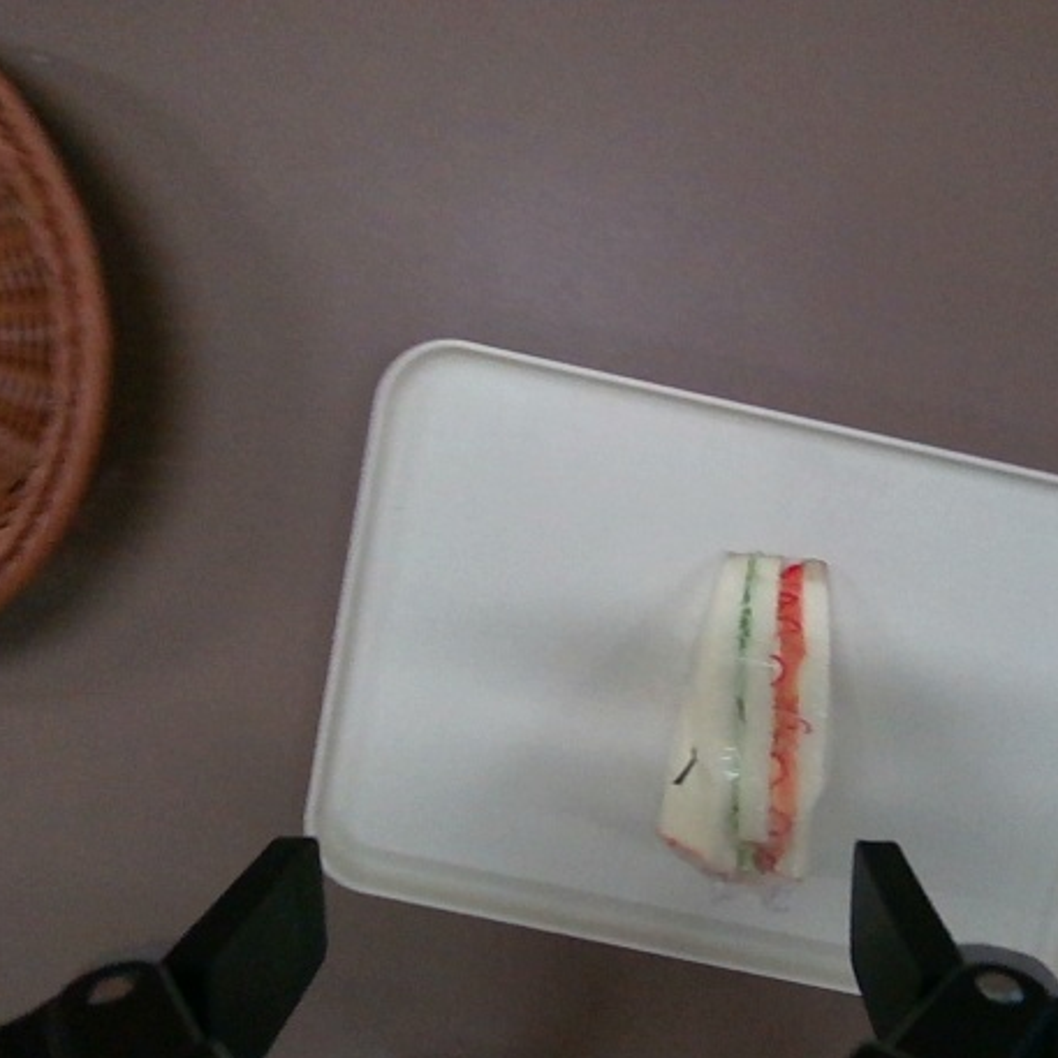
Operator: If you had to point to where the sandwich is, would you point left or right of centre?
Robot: right
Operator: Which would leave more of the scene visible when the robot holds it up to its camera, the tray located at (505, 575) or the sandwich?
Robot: the sandwich
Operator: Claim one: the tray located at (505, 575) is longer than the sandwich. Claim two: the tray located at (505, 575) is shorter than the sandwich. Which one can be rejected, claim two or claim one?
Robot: claim two
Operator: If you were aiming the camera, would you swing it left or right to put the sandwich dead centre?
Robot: right
